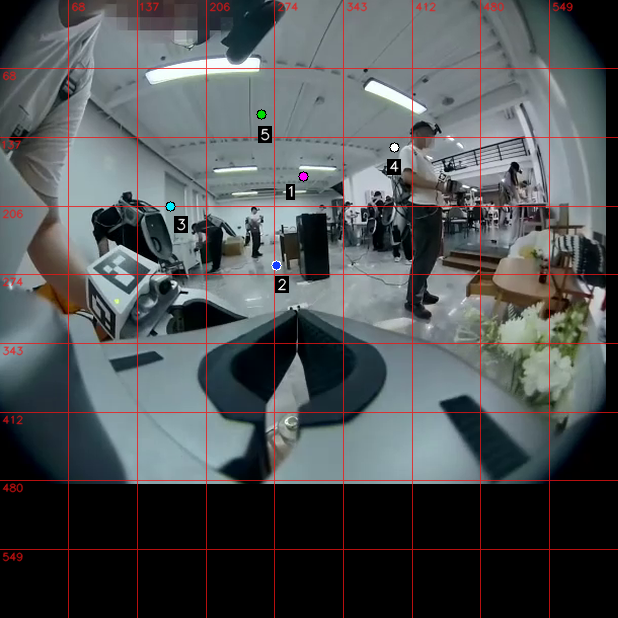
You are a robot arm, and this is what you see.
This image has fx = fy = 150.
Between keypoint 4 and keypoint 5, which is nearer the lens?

Keypoint 5.

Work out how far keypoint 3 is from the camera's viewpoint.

3.21 meters.

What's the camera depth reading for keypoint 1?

4.67 meters.

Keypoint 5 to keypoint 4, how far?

3.36 meters.

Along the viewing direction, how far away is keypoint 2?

3.53 meters.

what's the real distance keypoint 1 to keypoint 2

2.97 meters.

